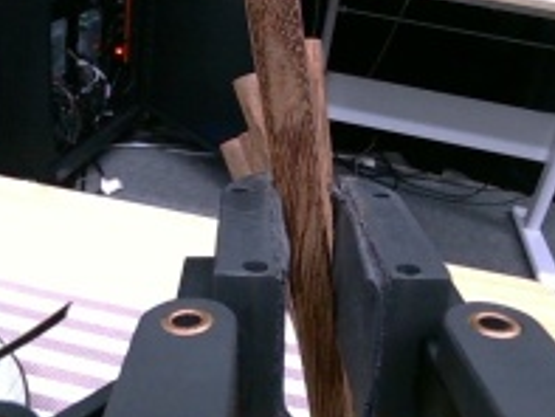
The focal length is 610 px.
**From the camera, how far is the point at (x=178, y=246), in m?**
0.50 metres

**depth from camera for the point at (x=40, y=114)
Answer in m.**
1.55 metres

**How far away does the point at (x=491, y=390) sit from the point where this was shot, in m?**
0.06 metres

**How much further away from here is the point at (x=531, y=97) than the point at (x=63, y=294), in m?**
1.46 metres

